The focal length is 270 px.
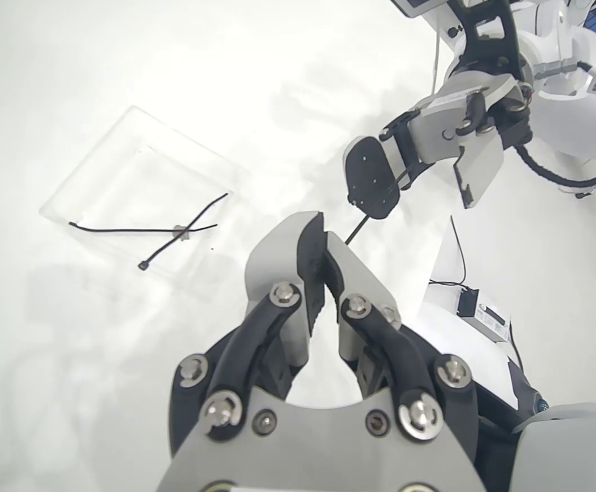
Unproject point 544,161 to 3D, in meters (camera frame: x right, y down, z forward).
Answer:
(1.957, -0.670, 1.890)

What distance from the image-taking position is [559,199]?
186.8 cm

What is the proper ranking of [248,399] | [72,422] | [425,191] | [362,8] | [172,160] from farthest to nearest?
[362,8], [425,191], [172,160], [72,422], [248,399]

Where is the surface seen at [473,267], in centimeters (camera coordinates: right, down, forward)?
(93.3, 11.8, 136.6)

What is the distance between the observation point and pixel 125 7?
0.242m

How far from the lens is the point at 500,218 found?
1.544 m

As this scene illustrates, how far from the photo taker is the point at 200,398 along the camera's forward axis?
7.0 cm

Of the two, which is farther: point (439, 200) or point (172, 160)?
point (439, 200)

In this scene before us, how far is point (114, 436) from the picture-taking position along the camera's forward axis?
0.181 metres

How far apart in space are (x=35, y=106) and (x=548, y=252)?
2408 millimetres

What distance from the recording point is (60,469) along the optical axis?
0.166m

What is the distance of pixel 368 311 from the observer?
0.089m

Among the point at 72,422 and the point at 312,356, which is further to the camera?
the point at 312,356

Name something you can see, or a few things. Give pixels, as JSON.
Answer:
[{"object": "clear tray", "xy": [95, 171]}, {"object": "thin black zip tie", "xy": [356, 229]}]

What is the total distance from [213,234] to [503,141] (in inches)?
9.09

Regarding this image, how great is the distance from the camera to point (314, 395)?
0.775ft

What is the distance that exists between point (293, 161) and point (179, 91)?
123 mm

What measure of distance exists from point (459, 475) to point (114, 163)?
0.871ft
